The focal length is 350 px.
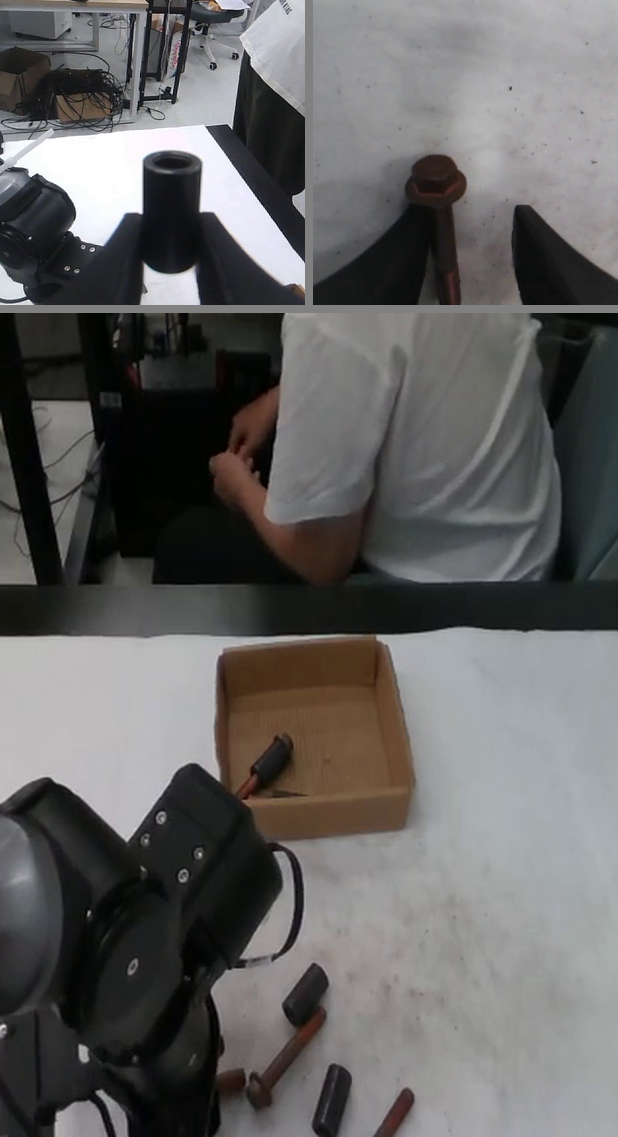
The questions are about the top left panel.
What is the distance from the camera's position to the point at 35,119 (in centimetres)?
210.0

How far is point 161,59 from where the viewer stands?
8.479 feet

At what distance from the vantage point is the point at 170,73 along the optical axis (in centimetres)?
268.8

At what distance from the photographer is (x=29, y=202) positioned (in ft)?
1.261

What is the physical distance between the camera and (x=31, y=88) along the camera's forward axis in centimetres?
212.0

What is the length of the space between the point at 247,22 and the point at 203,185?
123.33 inches

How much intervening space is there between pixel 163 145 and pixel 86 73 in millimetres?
1474

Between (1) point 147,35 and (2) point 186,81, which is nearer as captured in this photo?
(1) point 147,35

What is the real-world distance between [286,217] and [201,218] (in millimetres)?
673

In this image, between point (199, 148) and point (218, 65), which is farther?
point (218, 65)

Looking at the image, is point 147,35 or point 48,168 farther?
point 147,35

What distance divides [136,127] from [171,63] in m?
0.750

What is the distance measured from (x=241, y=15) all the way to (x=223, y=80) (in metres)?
0.576

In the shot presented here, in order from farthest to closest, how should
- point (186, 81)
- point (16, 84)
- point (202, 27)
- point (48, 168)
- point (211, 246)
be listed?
point (202, 27) > point (186, 81) > point (16, 84) > point (48, 168) > point (211, 246)

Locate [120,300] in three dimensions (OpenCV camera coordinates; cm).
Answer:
(-0.6, 2.9, 7.1)

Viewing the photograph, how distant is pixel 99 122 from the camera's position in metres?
2.153

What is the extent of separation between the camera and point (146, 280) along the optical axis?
0.582m

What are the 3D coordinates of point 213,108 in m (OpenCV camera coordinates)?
(0.426, -0.306, 2.433)

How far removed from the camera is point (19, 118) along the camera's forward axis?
7.019ft

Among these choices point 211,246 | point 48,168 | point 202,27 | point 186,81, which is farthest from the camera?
point 202,27

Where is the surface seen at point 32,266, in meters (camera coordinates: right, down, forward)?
(-0.125, 0.118, 0.384)

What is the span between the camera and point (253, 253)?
0.643 m

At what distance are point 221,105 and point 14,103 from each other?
133.9 cm
